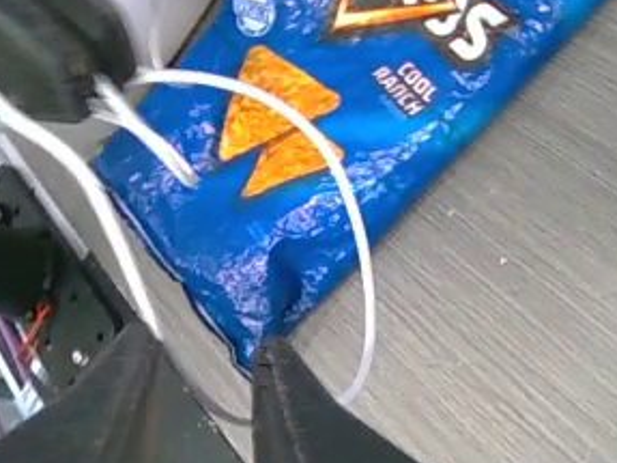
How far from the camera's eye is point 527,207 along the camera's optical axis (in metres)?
0.376

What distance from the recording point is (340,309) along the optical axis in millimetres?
427

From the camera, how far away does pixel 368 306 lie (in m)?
0.413

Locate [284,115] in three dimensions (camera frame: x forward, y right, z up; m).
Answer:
(0.426, -0.013, 0.058)

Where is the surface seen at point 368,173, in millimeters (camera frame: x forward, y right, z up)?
(390, 27, 26)

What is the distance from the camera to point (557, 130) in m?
0.373

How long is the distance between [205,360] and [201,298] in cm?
5.2

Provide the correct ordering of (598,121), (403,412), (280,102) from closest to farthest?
(598,121) → (403,412) → (280,102)

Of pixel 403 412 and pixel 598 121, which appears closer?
pixel 598 121

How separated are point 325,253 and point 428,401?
8.4 centimetres

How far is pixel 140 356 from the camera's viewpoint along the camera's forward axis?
0.418 feet

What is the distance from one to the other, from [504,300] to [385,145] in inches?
3.37

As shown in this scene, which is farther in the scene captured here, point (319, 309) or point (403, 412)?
point (319, 309)

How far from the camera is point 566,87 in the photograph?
0.373 metres

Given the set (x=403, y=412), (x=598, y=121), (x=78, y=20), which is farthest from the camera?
(x=403, y=412)

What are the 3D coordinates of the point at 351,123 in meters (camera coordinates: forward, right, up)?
(0.401, 0.019, 0.050)

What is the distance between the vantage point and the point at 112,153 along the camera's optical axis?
1.611ft

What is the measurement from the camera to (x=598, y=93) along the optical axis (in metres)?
0.365

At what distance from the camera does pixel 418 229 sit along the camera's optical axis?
407mm

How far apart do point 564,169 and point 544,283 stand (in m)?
0.049

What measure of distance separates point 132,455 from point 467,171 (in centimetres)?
30.1

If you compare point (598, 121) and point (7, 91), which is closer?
point (7, 91)

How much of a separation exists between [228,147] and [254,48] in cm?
5.7
